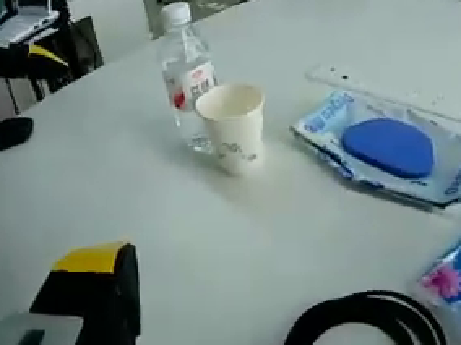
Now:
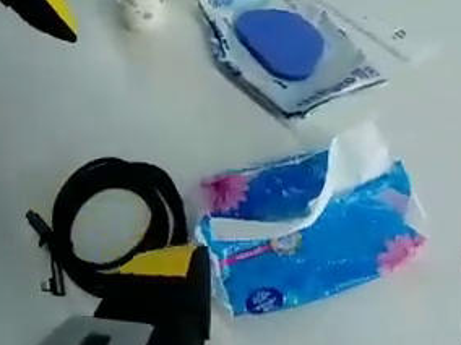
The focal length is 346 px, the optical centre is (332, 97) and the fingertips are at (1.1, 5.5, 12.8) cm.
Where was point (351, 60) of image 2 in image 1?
[456, 143]
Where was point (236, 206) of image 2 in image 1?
[460, 288]
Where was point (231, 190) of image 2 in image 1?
[449, 278]
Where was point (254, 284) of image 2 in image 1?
out of view
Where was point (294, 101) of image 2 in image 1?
[441, 192]
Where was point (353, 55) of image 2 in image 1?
[453, 139]
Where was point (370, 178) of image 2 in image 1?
out of view
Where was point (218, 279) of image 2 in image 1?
out of view
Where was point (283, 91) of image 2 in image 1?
[425, 188]
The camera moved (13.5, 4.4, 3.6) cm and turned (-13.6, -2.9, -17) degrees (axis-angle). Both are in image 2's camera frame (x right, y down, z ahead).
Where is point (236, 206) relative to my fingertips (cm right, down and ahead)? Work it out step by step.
Match in image 1: (460, 288)
Lens distortion: too large to triangulate
Estimated depth ≈ 21.3 cm
Right of the camera ≈ -6.4 cm
Down from the camera ≈ 7.2 cm
Offset = (right, down, depth) - fingertips = (-6.4, 7.2, 21.3) - (1.1, 5.5, 12.8) = (-7.5, 1.7, 8.5) cm
If I closed now, would that point be between the fingertips? no
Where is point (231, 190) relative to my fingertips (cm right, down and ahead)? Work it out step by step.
Match in image 1: (449, 278)
Lens distortion: too large to triangulate
Estimated depth ≈ 22.1 cm
Right of the camera ≈ -6.9 cm
Down from the camera ≈ 6.3 cm
Offset = (right, down, depth) - fingertips = (-6.9, 6.3, 22.1) - (1.1, 5.5, 12.8) = (-8.0, 0.8, 9.3) cm
If I closed now, would that point be between the fingertips? no
